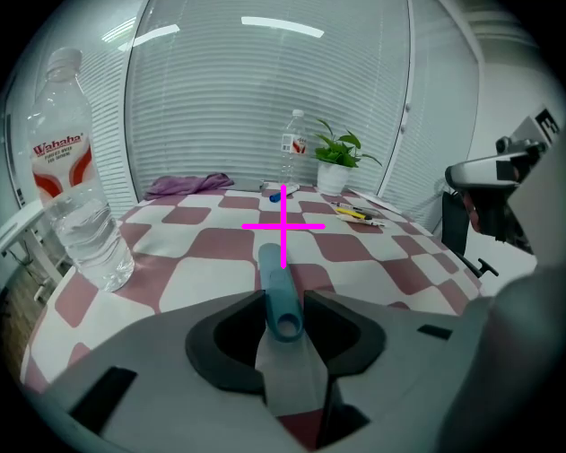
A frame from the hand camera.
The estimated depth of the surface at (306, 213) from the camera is 28.3cm.
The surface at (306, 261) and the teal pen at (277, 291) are 6.4cm apart.
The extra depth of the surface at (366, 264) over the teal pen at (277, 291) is 5.7cm.
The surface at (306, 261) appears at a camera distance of 16.8cm.
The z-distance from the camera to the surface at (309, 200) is 35.0cm.
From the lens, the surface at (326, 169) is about 36.3cm away.
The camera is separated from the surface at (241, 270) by 14.4cm.
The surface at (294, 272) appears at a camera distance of 15.1cm.
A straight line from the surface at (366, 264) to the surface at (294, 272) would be 10.8cm long.
